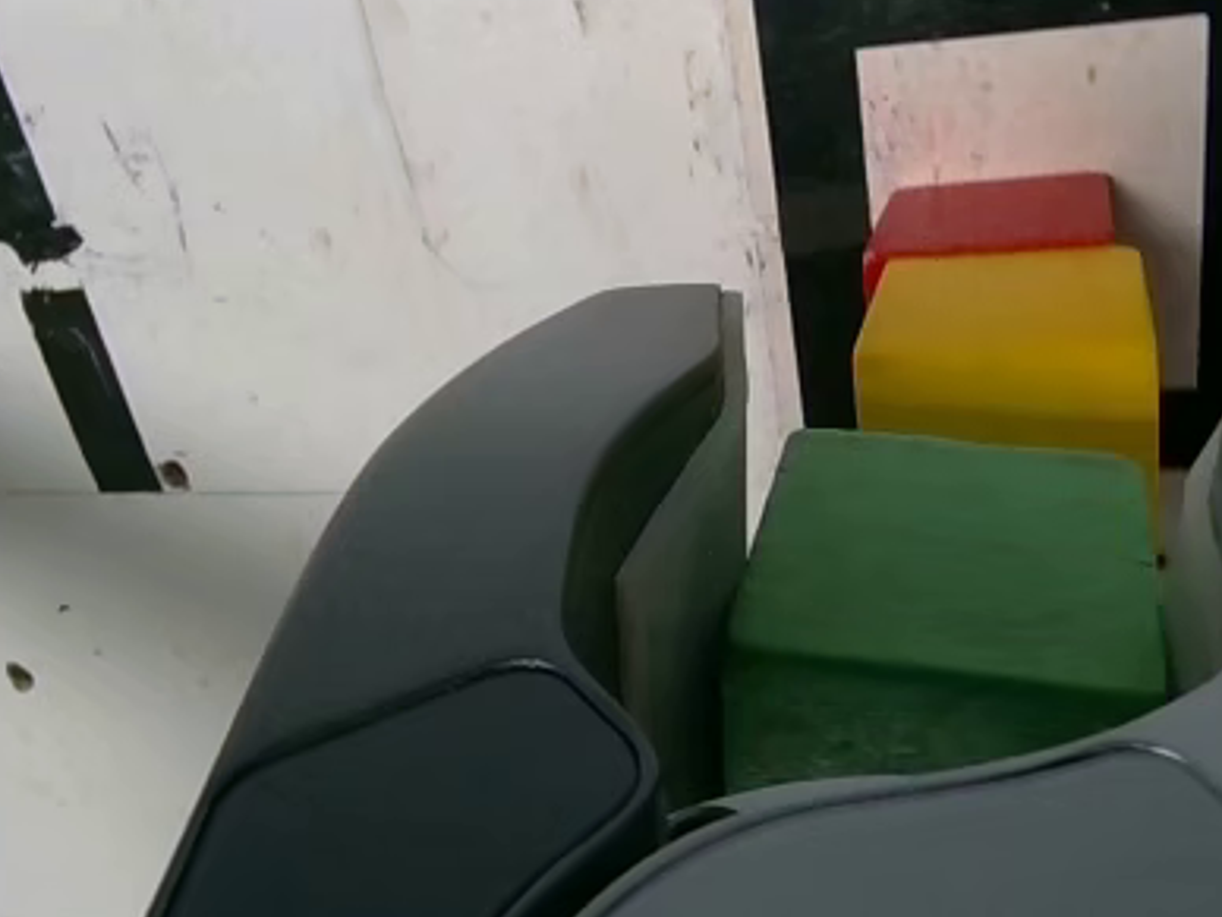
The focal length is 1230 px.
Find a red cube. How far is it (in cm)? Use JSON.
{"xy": [990, 209], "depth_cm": 21.4}
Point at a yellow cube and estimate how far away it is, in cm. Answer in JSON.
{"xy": [1003, 354], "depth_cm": 16.6}
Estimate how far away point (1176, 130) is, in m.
0.218
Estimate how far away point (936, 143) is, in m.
0.228
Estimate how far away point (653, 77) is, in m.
0.236
